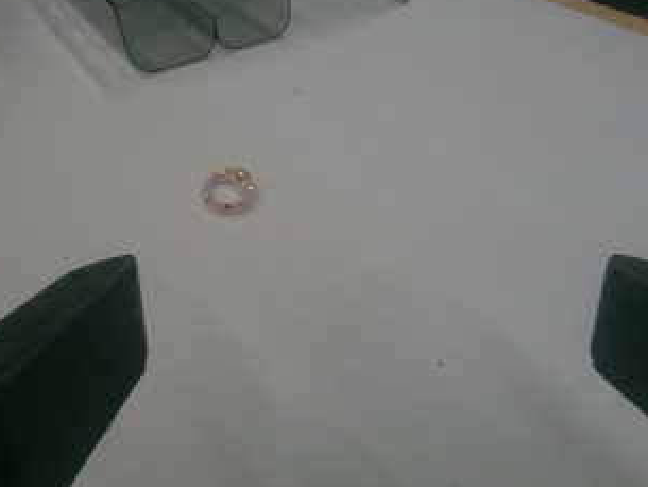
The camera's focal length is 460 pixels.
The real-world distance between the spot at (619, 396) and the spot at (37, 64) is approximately 36.7 centimetres.
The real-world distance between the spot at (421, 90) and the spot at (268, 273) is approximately 17.7 centimetres.
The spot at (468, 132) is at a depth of 26.5 centimetres.
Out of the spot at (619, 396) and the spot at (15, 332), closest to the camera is the spot at (15, 332).
